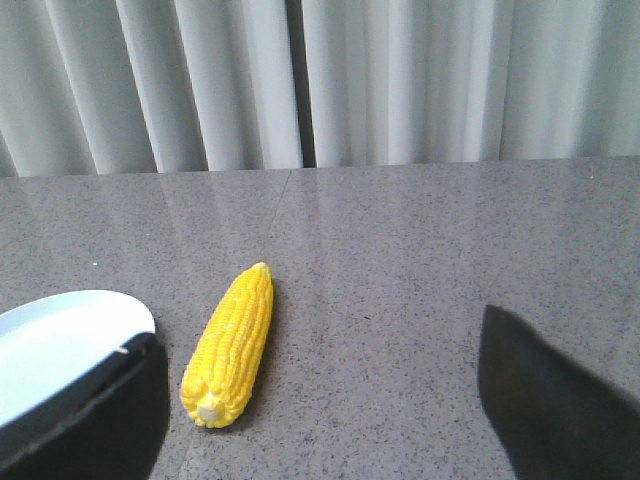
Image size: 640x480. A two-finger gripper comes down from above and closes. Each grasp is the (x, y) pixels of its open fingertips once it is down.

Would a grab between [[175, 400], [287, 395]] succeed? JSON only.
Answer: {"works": false, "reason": "off_balance"}

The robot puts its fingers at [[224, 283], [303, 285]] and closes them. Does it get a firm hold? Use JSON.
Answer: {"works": false, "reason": "off_balance"}

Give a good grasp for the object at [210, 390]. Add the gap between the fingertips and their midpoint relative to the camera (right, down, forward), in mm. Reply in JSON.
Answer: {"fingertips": [[195, 333], [292, 338]], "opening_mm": 85, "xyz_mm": [-62, 90, 416]}

